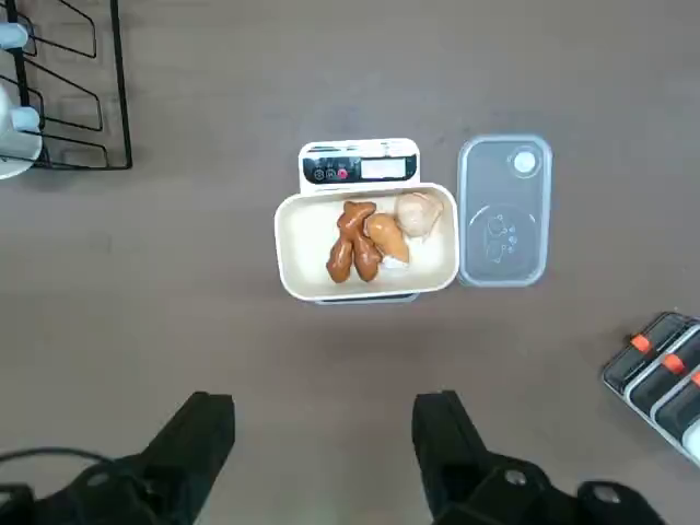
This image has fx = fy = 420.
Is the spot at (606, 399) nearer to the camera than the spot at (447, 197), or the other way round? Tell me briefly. The nearer one is the spot at (447, 197).
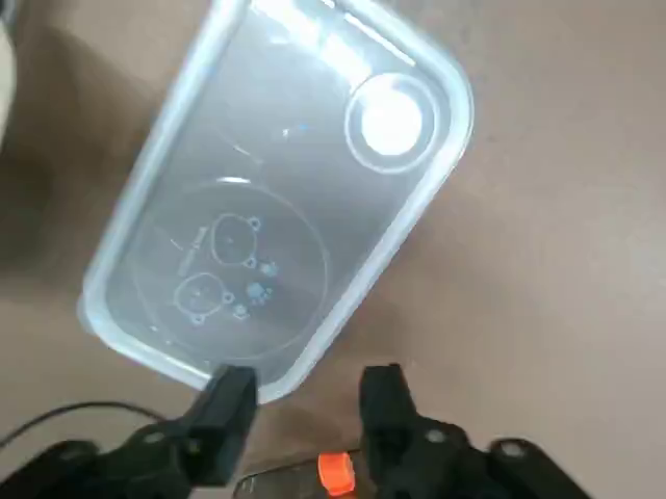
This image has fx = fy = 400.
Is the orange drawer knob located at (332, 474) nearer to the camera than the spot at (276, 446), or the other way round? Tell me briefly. The nearer one is the orange drawer knob located at (332, 474).
